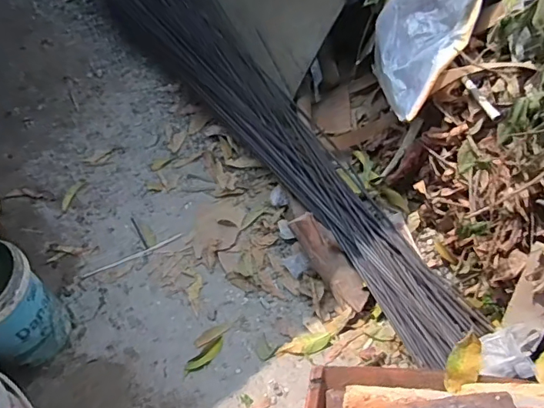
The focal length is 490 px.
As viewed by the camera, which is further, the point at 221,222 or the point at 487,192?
the point at 221,222

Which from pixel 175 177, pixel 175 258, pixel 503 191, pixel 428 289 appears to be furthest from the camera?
pixel 175 177

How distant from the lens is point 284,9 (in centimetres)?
220.9

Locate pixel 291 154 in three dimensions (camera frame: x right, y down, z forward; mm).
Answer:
(78, -184, 1884)

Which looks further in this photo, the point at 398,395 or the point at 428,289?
the point at 428,289

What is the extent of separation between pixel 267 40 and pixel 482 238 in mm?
1392

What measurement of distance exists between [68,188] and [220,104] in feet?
2.462

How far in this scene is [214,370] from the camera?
5.326 feet

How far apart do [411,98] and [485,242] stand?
497 millimetres

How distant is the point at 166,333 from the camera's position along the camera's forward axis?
1.725m

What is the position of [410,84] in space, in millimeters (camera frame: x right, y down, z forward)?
(439, -373, 1550)

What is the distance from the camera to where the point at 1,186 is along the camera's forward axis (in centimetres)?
228.4

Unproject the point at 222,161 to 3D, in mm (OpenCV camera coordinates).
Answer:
(-204, -176, 2131)

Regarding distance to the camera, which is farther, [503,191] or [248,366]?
[248,366]

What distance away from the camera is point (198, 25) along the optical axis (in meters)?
2.465

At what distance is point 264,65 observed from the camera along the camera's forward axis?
2.245m

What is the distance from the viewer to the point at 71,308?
1.823m

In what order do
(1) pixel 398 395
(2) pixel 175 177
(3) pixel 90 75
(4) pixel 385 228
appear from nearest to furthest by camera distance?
(1) pixel 398 395 → (4) pixel 385 228 → (2) pixel 175 177 → (3) pixel 90 75

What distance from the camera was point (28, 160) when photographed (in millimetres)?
2370

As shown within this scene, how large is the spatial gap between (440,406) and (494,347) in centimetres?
86.3

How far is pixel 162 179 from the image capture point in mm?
2148

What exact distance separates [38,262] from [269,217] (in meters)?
0.916

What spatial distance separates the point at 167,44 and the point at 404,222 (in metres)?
1.597
